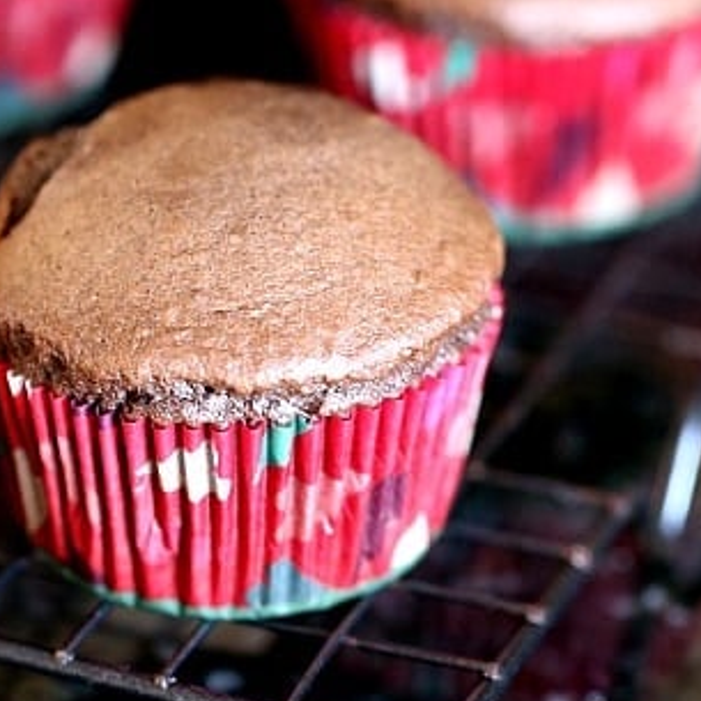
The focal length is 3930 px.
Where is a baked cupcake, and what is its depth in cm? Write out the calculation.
Position in the image: (233, 348)
Edge pixels: (233, 81), (233, 614)
Size in pixels = 614 - 81 = 533 px
Real size ≈ 6.7 cm
Distance = focal length · real size / size in pixels = 3930 · 6.7 / 533 = 49.4 cm
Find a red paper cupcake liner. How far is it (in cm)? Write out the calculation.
Position in the image: (233, 488)
Edge pixels: (8, 492), (458, 483)
Size in pixels = √((458 - 8)² + (492 - 483)²) = 450 px
Real size ≈ 5.7 cm
Distance = focal length · real size / size in pixels = 3930 · 5.7 / 450 = 49.8 cm
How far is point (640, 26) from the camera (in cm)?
56.6
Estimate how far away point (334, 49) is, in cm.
58.4
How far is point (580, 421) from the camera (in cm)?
57.9
